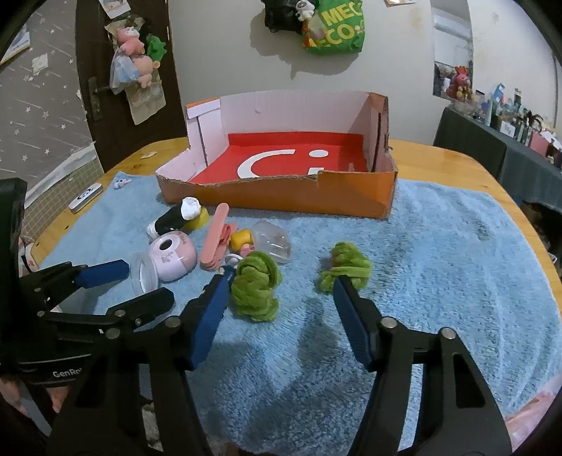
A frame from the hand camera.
**Question:** In this picture, how far from the camera is the spot at 263,347? Roughly is fine. Tell me briefly.
**Answer:** Roughly 12 centimetres.

**Question:** I want to know how far the spot at 295,169 is from the camera. Roughly is fine. Tell me briefly.
**Answer:** About 31 centimetres from the camera.

**Question:** Compare the depth of the spot at 432,307 and the spot at 325,70; which is closer to the camera? Tell me briefly.
**Answer:** It's the spot at 432,307.

**Question:** How far is the spot at 323,44 located from the spot at 295,169? Roughly is fine. Tell me briefly.
**Answer:** It comes to 101 centimetres.

**Question:** Give me the range from the camera to the spot at 131,258. Roughly is fine. Tell me briefly.
**Answer:** Its depth is about 19 centimetres.

**Question:** Not the pixel distance, the real one: how far is the spot at 325,70 from the spot at 258,67? Roughly is fine. Tell me briefly.
**Answer:** Estimated: 42 centimetres.

**Question:** How far is the spot at 263,347 away from the spot at 432,307? Roughly is fine. Tell me briefly.
**Answer:** Straight line: 13 centimetres.

**Question:** camera distance: the spot at 323,44 less than the spot at 258,67? Answer yes or no.
**Answer:** Yes

